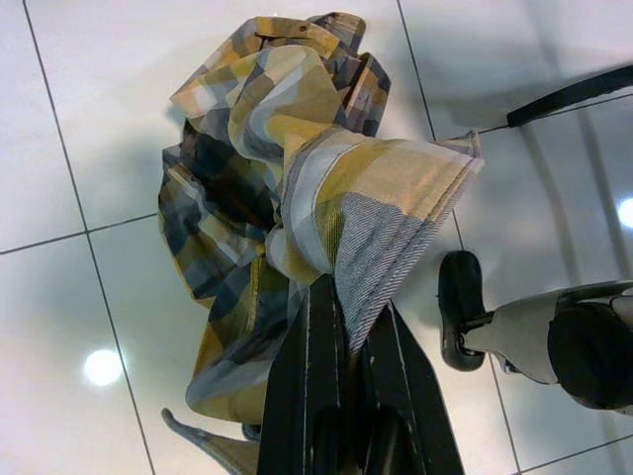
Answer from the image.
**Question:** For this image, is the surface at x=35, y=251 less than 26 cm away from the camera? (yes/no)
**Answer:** no

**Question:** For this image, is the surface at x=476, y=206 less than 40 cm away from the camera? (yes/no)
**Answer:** no

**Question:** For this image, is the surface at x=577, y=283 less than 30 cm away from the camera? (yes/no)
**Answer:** no

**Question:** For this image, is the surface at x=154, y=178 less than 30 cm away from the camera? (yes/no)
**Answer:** no

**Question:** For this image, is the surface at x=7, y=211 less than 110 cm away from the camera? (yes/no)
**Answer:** yes

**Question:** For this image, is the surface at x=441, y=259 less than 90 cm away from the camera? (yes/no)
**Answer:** yes

